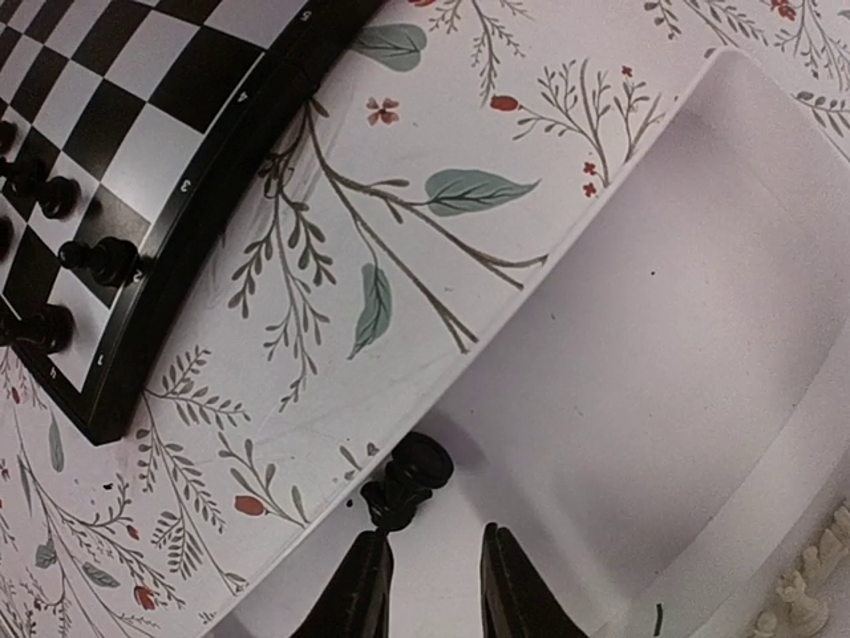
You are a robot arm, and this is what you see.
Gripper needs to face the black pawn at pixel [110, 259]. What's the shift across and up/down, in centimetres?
9.8 to the left and 5.4 up
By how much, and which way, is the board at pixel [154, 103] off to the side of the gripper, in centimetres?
9.2 to the left
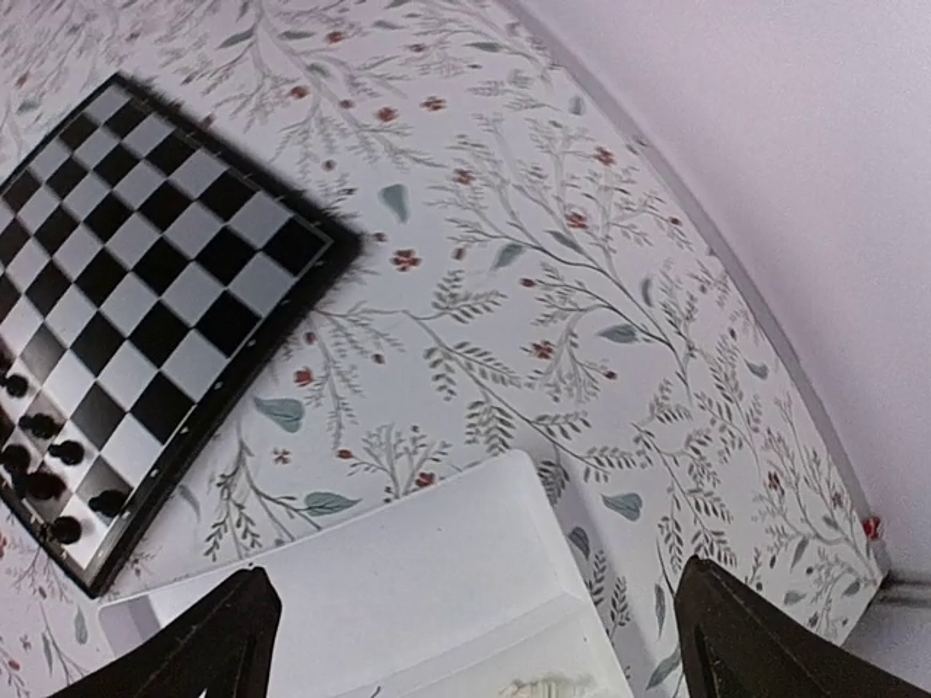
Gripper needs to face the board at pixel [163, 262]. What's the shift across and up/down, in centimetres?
19.2 to the left and 2.0 up
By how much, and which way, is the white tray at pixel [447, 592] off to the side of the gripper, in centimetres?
1.3 to the left
